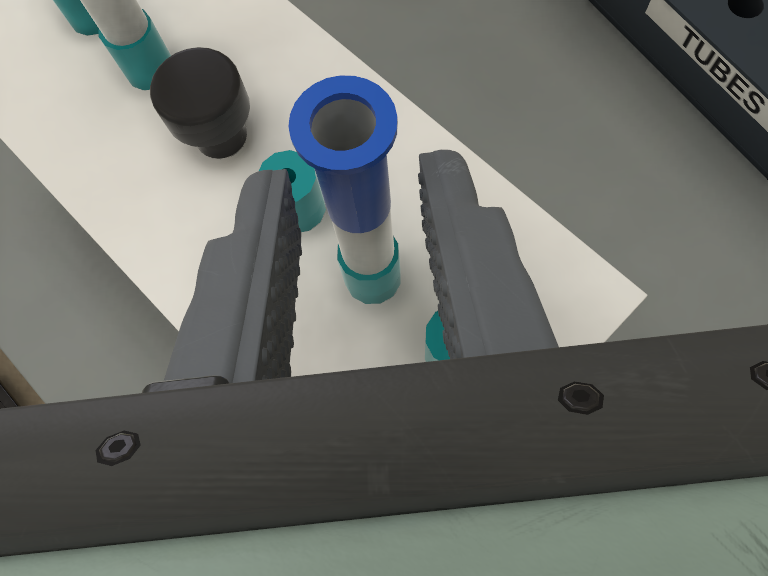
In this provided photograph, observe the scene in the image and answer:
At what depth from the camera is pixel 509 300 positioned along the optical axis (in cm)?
10.6

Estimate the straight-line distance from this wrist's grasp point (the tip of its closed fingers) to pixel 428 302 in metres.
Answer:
0.06

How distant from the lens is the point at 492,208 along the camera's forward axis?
0.429 ft

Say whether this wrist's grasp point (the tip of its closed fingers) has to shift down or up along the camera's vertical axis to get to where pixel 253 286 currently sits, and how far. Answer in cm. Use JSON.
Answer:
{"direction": "down", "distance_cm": 2.2}

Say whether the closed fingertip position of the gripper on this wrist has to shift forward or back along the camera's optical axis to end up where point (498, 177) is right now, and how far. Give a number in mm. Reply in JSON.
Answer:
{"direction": "forward", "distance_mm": 58}

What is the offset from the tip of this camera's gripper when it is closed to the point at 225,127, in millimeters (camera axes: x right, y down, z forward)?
(-43, -28, 44)

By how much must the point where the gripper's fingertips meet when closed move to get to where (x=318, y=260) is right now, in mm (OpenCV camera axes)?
(-15, 13, 52)

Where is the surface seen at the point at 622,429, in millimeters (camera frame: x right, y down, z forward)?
(24, 14, 68)

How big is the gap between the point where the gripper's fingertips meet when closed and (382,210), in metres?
0.01

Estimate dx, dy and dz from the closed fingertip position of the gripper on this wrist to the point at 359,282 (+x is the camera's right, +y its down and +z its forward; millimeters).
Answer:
(-1, 21, 27)

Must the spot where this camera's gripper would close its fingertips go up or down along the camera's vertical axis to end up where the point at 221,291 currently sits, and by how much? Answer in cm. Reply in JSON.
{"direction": "down", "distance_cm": 2.3}

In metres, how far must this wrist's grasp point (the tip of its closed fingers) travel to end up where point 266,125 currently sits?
0.08

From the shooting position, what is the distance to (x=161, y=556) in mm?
61

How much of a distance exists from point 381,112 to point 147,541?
8.9 centimetres

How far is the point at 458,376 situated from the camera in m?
0.08

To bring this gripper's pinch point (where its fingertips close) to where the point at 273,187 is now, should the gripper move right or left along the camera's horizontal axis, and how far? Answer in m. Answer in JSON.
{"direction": "left", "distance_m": 0.018}

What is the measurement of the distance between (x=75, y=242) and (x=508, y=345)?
340 millimetres

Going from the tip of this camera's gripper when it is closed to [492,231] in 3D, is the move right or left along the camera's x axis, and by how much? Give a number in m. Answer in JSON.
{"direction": "right", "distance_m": 0.026}

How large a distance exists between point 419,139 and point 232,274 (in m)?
0.12

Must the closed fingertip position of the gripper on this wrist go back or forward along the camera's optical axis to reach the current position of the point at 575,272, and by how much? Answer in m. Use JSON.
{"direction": "forward", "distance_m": 0.046}
